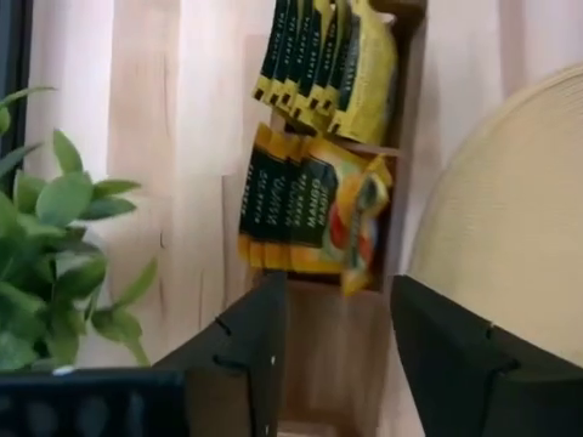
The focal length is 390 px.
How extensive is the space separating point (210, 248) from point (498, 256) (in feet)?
0.615

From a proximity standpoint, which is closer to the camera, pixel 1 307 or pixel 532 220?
pixel 1 307

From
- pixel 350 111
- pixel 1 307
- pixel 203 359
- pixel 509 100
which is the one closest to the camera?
pixel 203 359

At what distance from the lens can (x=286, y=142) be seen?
0.190m

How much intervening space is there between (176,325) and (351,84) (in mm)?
177

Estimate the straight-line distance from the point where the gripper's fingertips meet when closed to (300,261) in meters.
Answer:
0.079

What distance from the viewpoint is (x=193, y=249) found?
25.4 cm

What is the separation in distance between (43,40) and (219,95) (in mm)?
122

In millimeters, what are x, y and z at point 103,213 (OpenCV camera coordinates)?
(-78, -2, 168)

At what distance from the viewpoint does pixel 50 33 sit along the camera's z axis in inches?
10.51

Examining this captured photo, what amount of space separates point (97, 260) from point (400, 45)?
0.628 ft

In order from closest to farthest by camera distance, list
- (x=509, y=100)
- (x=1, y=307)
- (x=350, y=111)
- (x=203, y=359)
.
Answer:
1. (x=203, y=359)
2. (x=1, y=307)
3. (x=350, y=111)
4. (x=509, y=100)

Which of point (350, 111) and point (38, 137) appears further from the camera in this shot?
point (38, 137)

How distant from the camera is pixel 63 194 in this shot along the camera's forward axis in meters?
0.149

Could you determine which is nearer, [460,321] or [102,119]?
[460,321]

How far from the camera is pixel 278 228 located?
0.613 ft

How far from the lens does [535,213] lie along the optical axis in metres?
0.253

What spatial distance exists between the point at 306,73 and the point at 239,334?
0.483ft

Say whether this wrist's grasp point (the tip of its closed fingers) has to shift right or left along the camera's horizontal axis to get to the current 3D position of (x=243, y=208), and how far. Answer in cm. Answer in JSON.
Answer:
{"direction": "left", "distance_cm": 3.7}

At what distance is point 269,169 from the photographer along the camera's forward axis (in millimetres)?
189

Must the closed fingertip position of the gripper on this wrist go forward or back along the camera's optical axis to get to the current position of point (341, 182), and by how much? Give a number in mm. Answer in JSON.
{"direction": "forward", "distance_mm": 82}

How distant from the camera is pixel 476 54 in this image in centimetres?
26.4

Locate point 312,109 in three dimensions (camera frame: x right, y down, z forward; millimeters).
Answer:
(10, -52, 190)

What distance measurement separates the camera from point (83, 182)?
154 millimetres

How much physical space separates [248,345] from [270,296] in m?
0.022

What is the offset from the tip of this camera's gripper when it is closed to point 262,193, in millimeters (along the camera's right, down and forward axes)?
(-29, -32, 79)

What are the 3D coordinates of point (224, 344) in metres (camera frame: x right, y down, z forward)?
(-0.011, 0.021, 0.066)
